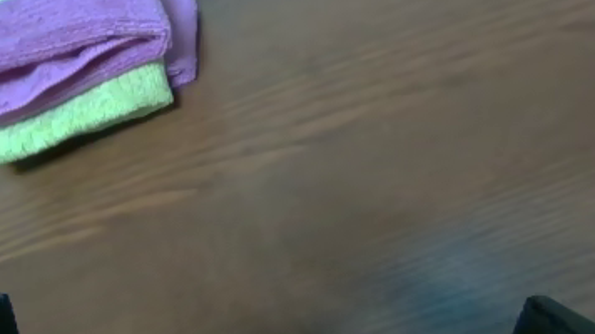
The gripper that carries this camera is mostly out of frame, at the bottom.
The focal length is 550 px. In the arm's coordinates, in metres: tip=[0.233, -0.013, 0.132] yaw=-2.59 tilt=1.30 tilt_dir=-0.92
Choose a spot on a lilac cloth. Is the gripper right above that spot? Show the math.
Lilac cloth: pixel (81, 29)
Where the gripper would land: below the picture
Gap right in the picture ≈ -0.146 m
Gap up in the picture ≈ 0.261 m
Picture right, in the arm's axes = (cos(yaw), sin(yaw)) = (cos(-2.59), sin(-2.59)) = (-0.852, -0.524)
Picture up, in the arm's axes = (-sin(yaw), cos(yaw)) = (0.524, -0.852)
Move = gap right * picture right + gap up * picture up = -0.146 * (-0.852, -0.524) + 0.261 * (0.524, -0.852) = (0.261, -0.146) m
Goal = tip + move = (0.233, -0.013) + (0.261, -0.146) = (0.494, -0.159) m
Length of the move = sqrt(0.261^2 + (-0.146)^2) = 0.299 m
Lined up (within 0.02 m)? 0.299 >= 0.02, so no
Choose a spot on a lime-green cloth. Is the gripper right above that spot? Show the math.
Lime-green cloth: pixel (132, 94)
Where the gripper would land: below the picture
Gap right in the picture ≈ -0.129 m
Gap up in the picture ≈ 0.244 m
Picture right, in the arm's axes = (cos(yaw), sin(yaw)) = (cos(-2.59), sin(-2.59)) = (-0.852, -0.524)
Picture up, in the arm's axes = (-sin(yaw), cos(yaw)) = (0.524, -0.852)
Move = gap right * picture right + gap up * picture up = -0.129 * (-0.852, -0.524) + 0.244 * (0.524, -0.852) = (0.238, -0.140) m
Goal = tip + move = (0.233, -0.013) + (0.238, -0.140) = (0.471, -0.153) m
Length of the move = sqrt(0.238^2 + (-0.140)^2) = 0.276 m
Lined up (within 0.02 m)? 0.276 >= 0.02, so no
